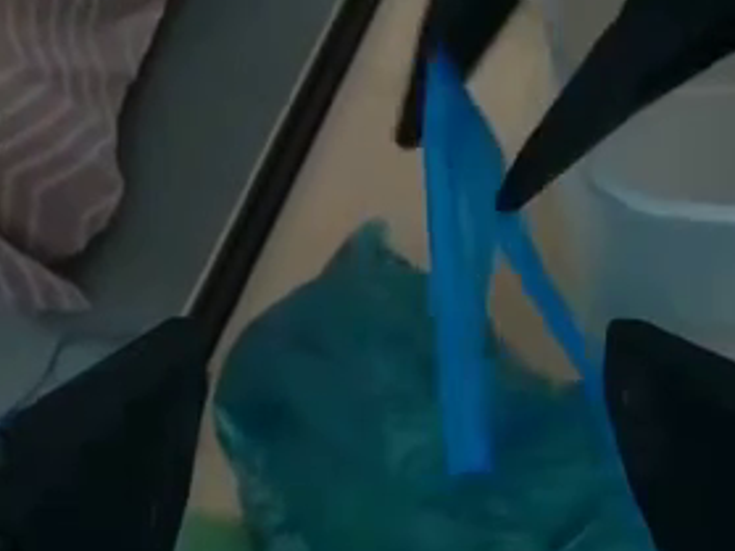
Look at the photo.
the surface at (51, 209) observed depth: 47 inches
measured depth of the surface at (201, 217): 53 inches
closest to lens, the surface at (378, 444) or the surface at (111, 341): the surface at (378, 444)
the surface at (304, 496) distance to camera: 18 inches
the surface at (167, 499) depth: 4 inches
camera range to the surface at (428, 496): 18 inches
